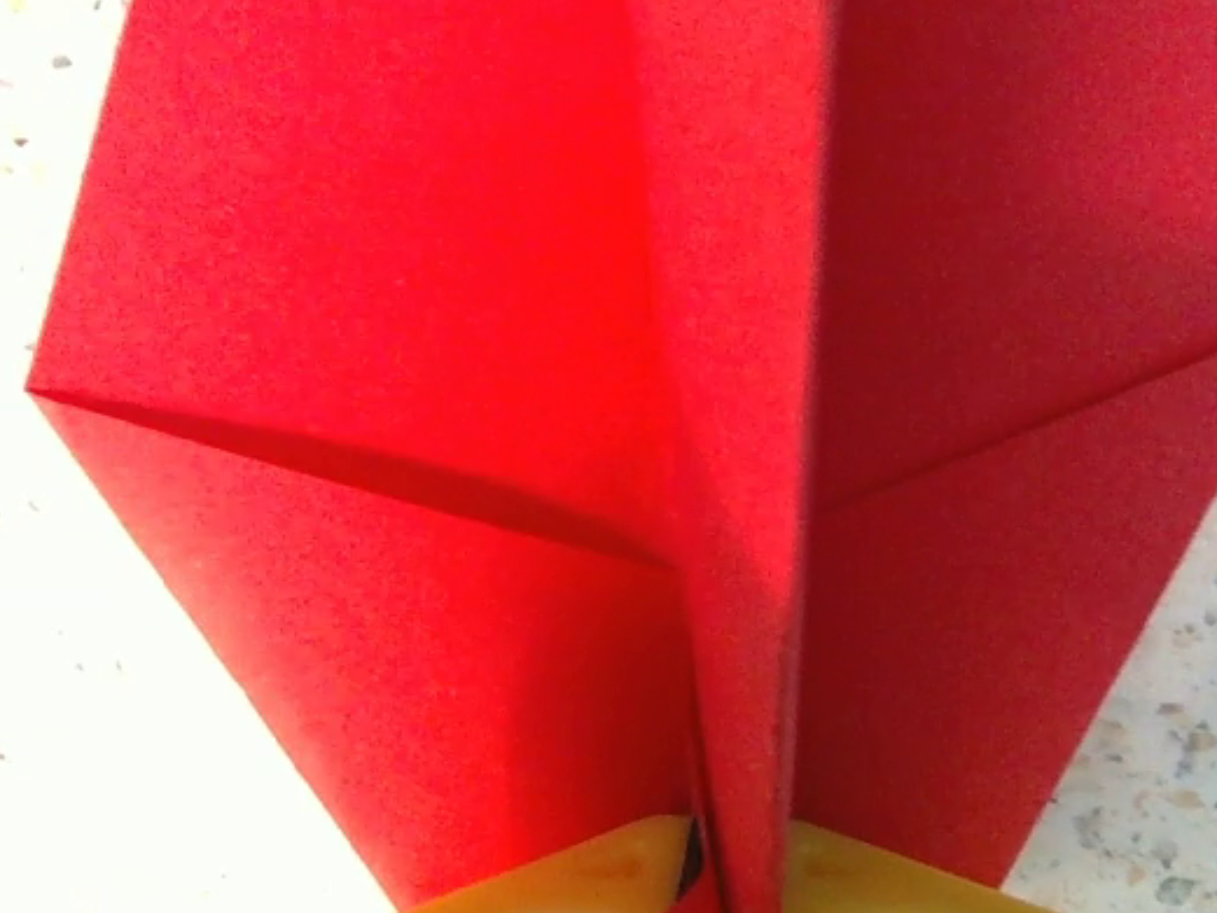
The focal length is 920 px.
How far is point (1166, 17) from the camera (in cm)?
7.1
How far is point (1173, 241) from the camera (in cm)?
7.5
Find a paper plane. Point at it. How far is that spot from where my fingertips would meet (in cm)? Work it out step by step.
Where the fingertips would meet: at (722, 862), depth ≈ 9.3 cm
Paper plane: at (428, 351), depth ≈ 7.4 cm
Ahead = object depth - fingertip depth = 7.4 - 9.3 = -1.9 cm
Right of the fingertips ≈ -2.4 cm
Down from the fingertips ≈ -4.9 cm
Total distance = √(ahead² + right² + down²) = √((-1.9)² + (-2.4)² + (-4.9)²) = 5.8 cm
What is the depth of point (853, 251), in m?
0.075
